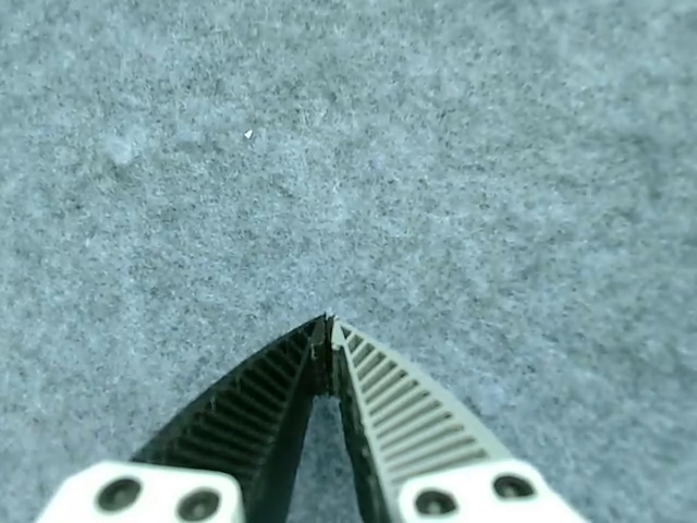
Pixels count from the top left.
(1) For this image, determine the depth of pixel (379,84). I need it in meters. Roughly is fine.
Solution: 0.13 m.
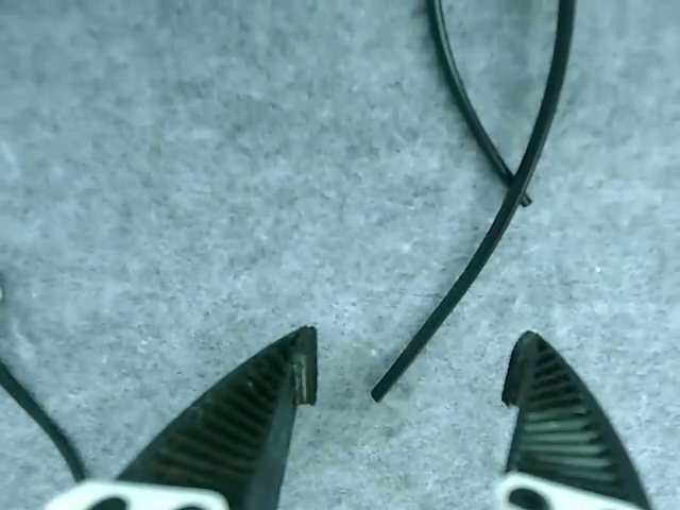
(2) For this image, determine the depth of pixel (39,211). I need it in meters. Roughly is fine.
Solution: 0.14 m.
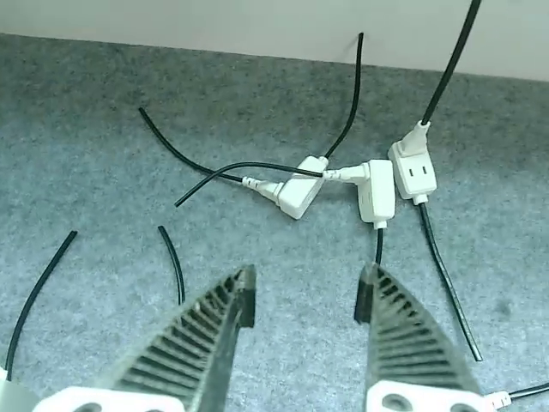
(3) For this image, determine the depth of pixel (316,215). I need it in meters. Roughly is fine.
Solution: 0.34 m.
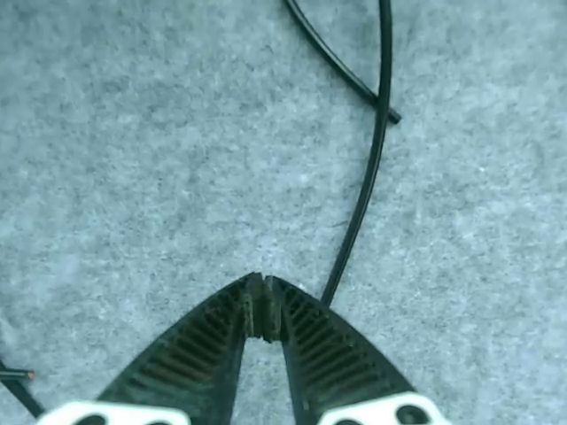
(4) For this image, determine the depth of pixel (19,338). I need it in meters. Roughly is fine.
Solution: 0.15 m.
